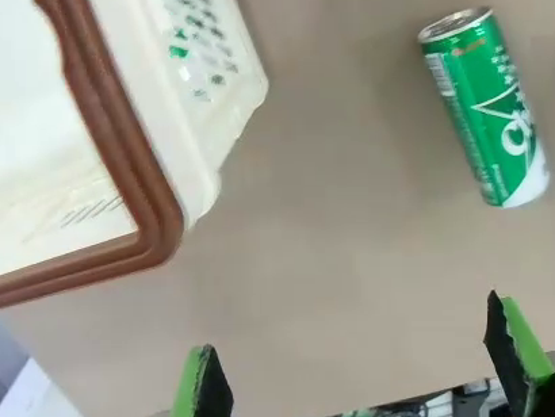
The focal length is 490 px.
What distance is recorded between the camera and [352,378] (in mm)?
468

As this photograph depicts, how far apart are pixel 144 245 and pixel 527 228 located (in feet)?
1.049

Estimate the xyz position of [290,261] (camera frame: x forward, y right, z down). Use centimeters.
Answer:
(41.1, 1.0, 4.5)

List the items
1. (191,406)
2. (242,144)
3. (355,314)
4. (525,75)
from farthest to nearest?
(355,314) → (242,144) → (525,75) → (191,406)

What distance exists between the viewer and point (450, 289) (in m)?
0.404

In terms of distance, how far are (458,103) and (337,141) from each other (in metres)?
0.099

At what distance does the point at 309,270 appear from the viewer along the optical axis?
1.353 ft

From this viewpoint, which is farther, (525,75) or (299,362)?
(299,362)

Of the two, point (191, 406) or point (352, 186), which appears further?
point (352, 186)

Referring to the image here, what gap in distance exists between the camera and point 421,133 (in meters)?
0.343

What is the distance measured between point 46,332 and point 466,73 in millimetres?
492

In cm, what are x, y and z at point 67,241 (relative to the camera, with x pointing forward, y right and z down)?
(19.7, -9.0, 1.4)

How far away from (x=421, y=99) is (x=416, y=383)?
291 millimetres

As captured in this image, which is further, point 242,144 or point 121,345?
point 121,345

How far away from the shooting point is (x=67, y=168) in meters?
0.382

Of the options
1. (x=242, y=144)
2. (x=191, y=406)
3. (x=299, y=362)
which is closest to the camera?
(x=191, y=406)

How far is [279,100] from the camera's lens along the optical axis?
34.6 cm

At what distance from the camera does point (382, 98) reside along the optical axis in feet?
1.099

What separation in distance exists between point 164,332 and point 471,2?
1.309 ft

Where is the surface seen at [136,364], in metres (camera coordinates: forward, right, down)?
(0.502, -0.155, 0.169)

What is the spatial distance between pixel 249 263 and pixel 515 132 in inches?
9.41

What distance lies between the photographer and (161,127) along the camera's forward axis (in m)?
0.171

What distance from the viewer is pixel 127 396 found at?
0.531 metres
